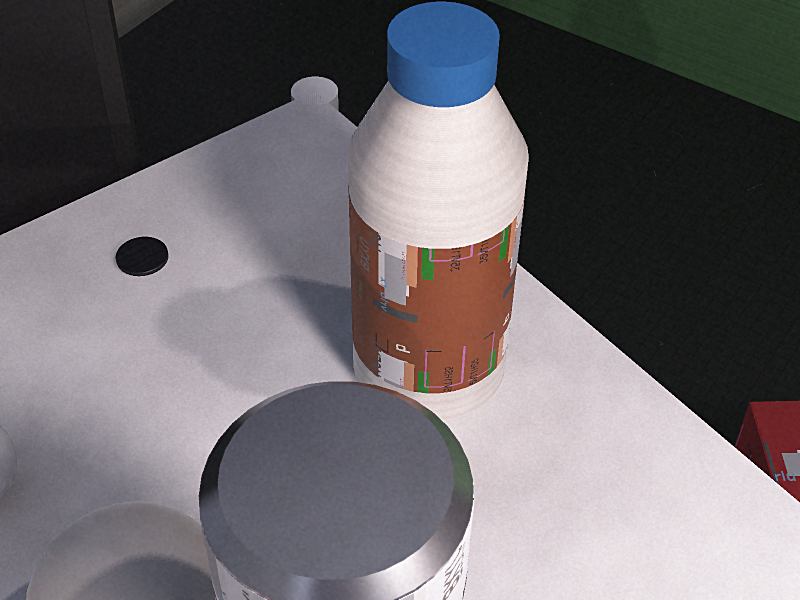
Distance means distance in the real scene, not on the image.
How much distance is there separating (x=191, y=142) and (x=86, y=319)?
1.934 ft

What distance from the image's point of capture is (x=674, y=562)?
14.96 inches

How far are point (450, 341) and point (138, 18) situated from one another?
3.241 ft

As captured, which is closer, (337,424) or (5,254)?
(337,424)

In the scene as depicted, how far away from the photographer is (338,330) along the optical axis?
0.443 m

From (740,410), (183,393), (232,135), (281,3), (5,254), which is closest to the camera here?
(183,393)

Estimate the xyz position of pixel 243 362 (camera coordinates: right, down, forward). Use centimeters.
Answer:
(-5.4, 2.2, 43.2)

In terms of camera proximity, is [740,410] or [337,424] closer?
[337,424]

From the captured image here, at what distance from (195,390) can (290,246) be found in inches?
2.95

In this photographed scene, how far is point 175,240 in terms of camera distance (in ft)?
1.550

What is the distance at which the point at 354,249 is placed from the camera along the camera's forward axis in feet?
1.249

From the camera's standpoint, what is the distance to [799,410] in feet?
2.079

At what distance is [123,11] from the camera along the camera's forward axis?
126.0 centimetres

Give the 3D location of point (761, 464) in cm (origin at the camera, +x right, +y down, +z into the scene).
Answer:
(18.0, 8.2, 62.1)

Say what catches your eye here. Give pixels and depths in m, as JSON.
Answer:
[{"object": "coin", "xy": [142, 256], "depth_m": 0.464}]

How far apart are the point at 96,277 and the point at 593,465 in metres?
0.192

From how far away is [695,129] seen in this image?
3.392ft

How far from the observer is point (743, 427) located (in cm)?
65.0
